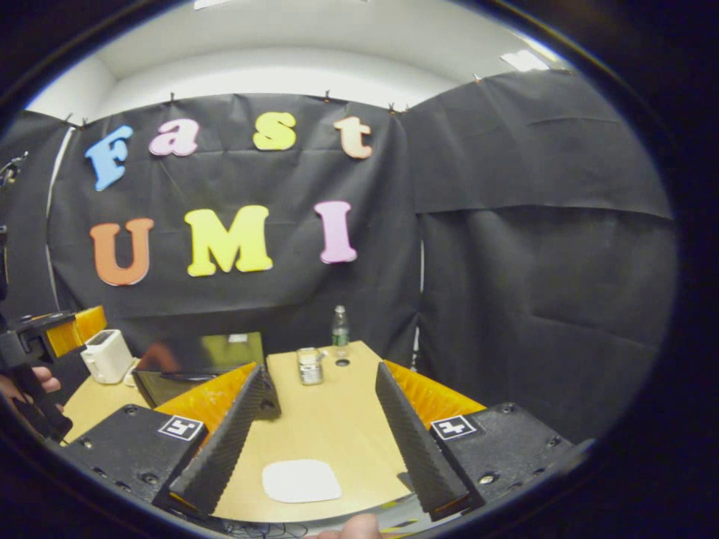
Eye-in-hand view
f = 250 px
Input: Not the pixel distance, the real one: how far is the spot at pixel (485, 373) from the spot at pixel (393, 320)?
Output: 0.579 m
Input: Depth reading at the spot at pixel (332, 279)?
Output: 1.064 m
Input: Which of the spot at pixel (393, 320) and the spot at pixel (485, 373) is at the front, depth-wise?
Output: The spot at pixel (485, 373)
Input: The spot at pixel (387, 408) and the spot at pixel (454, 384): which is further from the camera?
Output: The spot at pixel (454, 384)
